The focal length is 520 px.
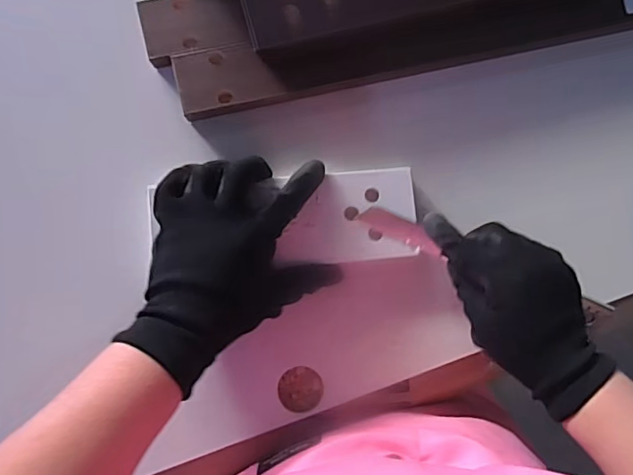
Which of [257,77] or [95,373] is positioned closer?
[95,373]

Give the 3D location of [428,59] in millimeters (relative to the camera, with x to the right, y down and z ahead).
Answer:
(96, -150, 428)

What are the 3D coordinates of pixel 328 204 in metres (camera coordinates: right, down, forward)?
(0.011, -0.026, 0.404)

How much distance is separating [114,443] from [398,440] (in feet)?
0.589

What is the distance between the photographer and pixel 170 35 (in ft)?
1.352

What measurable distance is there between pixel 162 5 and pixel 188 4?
0.063 feet

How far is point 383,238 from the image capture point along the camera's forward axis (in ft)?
1.323

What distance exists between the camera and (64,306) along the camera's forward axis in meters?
0.758

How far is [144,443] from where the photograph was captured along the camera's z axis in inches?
12.54

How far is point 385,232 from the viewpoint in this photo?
0.403 m

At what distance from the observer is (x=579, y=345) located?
0.346 meters

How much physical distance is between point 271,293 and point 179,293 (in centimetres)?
6.4

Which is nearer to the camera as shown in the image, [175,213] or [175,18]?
[175,213]

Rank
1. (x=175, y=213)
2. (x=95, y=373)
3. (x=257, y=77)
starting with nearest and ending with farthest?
(x=95, y=373), (x=175, y=213), (x=257, y=77)

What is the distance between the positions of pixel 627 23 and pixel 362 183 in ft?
0.884

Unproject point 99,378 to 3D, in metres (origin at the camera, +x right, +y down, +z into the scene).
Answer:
(-0.121, 0.079, 0.316)

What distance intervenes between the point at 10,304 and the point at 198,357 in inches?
18.92

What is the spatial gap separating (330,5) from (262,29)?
0.179 ft

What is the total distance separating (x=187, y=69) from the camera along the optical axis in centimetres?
40.9

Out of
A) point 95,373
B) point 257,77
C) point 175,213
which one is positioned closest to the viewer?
point 95,373

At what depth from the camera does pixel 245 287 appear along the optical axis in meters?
0.369

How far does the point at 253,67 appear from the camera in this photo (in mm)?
411

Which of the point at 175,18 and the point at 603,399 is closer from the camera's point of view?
the point at 603,399
